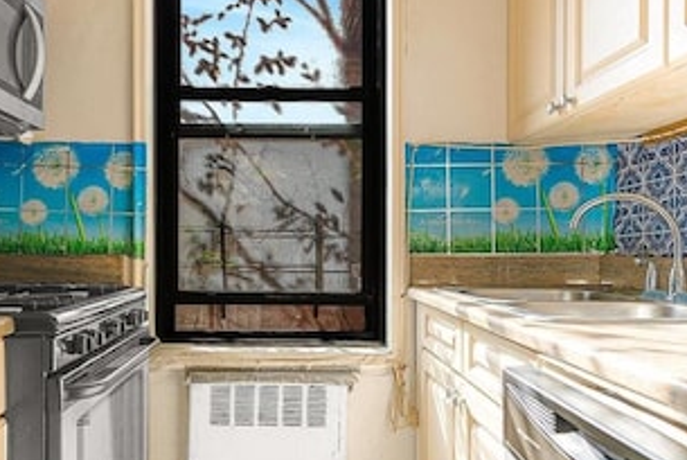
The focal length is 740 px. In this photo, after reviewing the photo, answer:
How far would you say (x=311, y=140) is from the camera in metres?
2.73

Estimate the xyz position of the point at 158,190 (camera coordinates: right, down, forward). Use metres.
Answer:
(-0.68, -0.14, 2.64)

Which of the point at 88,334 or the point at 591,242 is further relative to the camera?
the point at 591,242

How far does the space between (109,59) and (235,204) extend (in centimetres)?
67

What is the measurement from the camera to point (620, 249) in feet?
8.51

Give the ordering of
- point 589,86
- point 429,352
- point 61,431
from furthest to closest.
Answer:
point 429,352 > point 589,86 > point 61,431

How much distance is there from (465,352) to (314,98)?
1.24m

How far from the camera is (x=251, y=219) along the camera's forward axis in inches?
106

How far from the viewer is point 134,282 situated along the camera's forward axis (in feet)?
8.12

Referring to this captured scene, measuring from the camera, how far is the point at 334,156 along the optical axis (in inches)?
108

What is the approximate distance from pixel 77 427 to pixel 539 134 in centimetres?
164

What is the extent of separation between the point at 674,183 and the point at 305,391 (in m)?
1.30

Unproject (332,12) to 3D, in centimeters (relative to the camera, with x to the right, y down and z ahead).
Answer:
(-5, -80, 276)

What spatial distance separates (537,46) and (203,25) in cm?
118

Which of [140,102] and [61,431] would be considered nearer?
[61,431]

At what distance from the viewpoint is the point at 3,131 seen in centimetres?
221

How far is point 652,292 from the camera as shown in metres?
2.21

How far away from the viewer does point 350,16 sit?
2.77 metres

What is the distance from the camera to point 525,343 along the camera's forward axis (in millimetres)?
1379

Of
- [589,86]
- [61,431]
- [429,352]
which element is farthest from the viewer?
[429,352]

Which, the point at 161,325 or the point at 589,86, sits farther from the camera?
the point at 161,325

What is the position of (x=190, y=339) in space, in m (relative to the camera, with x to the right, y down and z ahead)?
(-0.56, 0.40, 2.64)

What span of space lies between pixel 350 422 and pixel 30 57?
5.09ft
